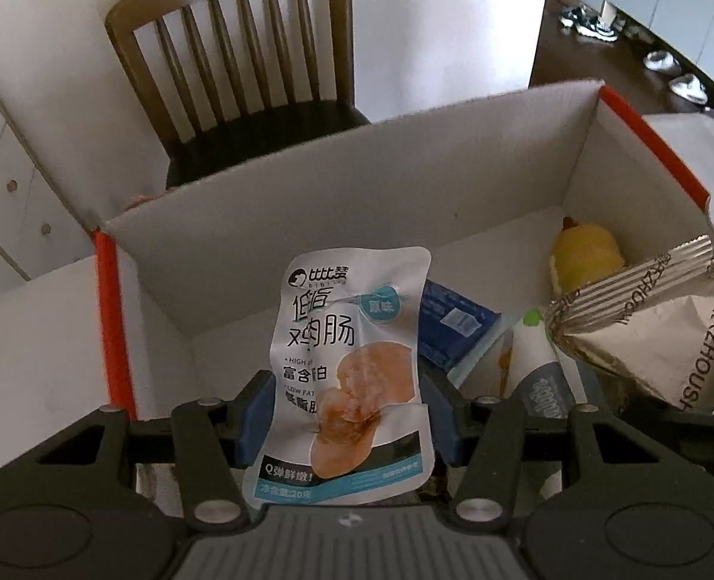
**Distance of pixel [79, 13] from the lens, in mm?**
That's 589 millimetres.

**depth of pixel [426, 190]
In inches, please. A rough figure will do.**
The depth is 9 inches.

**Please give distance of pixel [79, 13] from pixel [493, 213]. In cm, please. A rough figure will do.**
They're about 82 centimetres apart.

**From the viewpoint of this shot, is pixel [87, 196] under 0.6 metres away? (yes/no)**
No

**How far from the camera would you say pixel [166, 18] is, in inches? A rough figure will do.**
Pixel [166, 18] sits about 26 inches away.

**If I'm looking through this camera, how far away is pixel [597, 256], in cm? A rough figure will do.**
23 centimetres.

